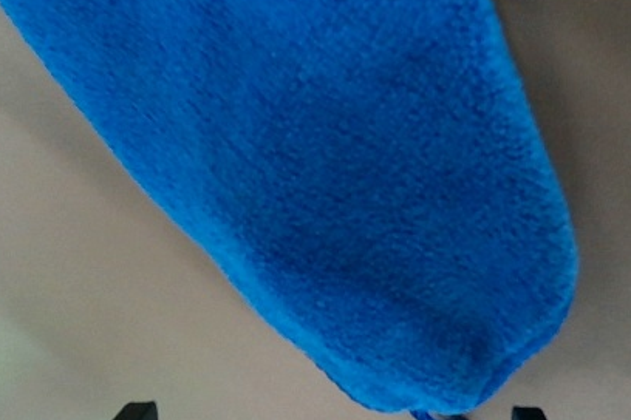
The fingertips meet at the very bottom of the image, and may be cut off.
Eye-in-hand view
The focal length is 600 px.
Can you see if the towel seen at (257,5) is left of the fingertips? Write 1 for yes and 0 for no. 1
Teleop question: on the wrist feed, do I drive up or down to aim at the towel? It's up.
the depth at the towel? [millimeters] It's roughly 123 mm from the lens.
